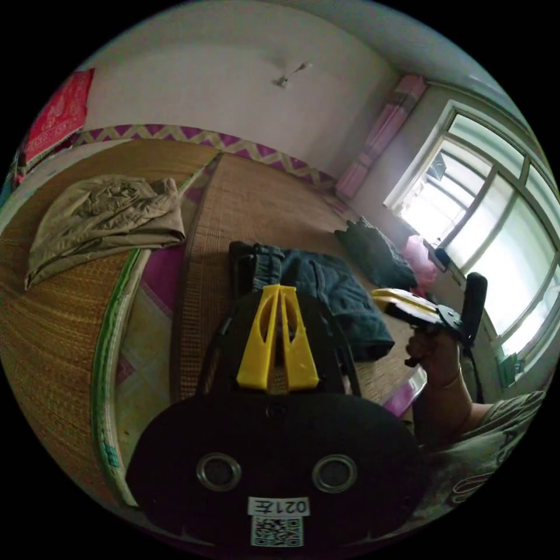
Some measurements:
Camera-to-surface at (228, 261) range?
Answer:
Approximately 15.2 inches
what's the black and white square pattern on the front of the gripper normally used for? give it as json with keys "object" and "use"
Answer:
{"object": "qr code", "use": "being scanned to read stored information"}
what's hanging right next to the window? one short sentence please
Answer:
a pink curtain is hanging next to the window.
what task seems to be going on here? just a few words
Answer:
folding clothes
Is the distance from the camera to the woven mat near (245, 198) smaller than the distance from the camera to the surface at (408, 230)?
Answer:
Yes
